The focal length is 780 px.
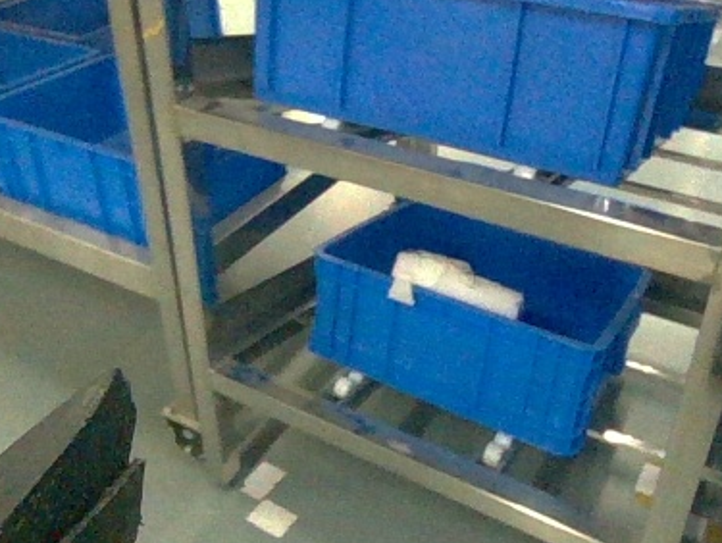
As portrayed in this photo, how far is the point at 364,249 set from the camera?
3.924 ft

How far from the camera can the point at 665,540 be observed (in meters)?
0.853

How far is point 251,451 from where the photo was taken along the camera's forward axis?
1.364 m

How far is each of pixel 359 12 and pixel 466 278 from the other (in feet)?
1.243

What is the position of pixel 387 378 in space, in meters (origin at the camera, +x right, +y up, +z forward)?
(0.039, -0.150, 1.114)

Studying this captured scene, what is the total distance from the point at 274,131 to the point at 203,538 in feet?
2.251

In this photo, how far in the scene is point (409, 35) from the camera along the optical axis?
2.588ft

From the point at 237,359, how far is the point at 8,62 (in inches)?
35.42

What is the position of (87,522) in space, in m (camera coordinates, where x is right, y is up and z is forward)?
(-0.030, -0.028, 0.089)

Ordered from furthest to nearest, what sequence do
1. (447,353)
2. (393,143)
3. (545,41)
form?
(447,353)
(393,143)
(545,41)

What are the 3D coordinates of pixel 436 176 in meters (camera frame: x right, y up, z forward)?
(0.075, 0.096, 0.768)

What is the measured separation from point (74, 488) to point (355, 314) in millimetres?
1022

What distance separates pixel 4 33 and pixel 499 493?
134.8 cm

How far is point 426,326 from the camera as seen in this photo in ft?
3.438

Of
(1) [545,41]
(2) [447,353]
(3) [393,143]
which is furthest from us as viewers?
(2) [447,353]

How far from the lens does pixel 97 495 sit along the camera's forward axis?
0.091 m

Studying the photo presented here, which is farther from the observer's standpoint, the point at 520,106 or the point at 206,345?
the point at 206,345

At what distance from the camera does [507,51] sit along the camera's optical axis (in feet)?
2.416

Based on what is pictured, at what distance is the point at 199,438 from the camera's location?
130.4 centimetres

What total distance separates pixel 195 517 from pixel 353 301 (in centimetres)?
45.3

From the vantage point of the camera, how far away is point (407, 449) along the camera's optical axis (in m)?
1.025

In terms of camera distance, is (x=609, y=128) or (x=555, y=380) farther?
(x=555, y=380)

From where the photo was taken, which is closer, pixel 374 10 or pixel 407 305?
pixel 374 10
